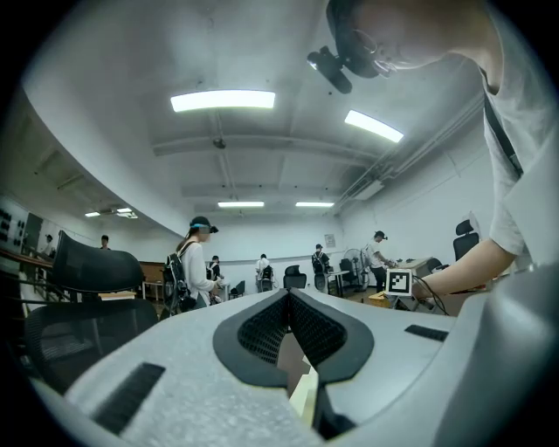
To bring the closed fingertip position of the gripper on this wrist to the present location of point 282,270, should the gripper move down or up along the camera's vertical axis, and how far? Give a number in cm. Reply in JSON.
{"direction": "down", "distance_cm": 157.7}

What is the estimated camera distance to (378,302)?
65.3 cm

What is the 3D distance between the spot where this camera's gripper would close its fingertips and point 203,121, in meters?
2.991

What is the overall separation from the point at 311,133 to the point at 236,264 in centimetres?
437.0

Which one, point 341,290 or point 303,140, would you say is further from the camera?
point 341,290

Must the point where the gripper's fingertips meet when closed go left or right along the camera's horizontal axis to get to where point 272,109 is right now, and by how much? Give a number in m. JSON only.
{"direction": "left", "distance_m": 0.216}

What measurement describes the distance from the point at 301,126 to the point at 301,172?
1.293 meters

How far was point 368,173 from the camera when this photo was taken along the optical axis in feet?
9.917

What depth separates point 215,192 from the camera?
362.1 centimetres

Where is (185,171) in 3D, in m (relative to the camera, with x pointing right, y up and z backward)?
(-2.524, 1.335, -2.769)

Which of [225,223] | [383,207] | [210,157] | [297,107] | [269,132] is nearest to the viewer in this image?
[297,107]

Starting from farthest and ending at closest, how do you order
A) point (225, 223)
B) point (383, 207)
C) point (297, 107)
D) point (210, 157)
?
point (225, 223)
point (383, 207)
point (210, 157)
point (297, 107)

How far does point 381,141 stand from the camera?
2524 millimetres

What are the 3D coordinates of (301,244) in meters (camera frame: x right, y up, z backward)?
(0.637, -0.755, -4.833)

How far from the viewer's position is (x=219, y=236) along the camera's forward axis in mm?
4384

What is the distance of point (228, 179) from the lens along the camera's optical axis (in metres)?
3.232

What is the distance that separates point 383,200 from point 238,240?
15.906 feet

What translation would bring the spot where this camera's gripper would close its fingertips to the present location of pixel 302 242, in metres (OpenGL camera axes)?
(0.665, -0.640, -4.748)

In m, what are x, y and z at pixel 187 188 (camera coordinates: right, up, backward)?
(-2.900, 1.066, -3.342)

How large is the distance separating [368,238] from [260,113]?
178.36 inches

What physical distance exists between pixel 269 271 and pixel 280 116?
11.983 feet

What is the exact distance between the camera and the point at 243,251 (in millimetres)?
4382

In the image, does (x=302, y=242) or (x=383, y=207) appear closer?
(x=383, y=207)

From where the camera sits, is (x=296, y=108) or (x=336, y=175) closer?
(x=296, y=108)

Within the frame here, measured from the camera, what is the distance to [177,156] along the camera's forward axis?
232.3cm

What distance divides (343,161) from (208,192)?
381.0 centimetres

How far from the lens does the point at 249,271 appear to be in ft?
13.914
